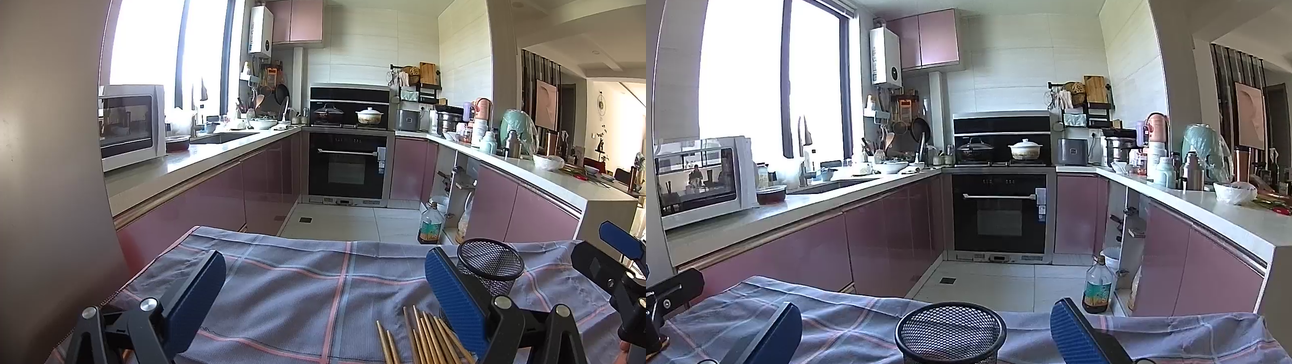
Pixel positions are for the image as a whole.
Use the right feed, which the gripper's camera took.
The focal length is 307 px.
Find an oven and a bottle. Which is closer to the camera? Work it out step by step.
Oven: at (1000, 214), depth ~ 240.9 cm
Bottle: at (1098, 286), depth ~ 153.5 cm
Comparison: 153.5 < 240.9
Closer to the camera: bottle
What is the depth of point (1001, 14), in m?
2.467
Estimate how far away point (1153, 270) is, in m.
1.004
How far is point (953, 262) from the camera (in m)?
2.565
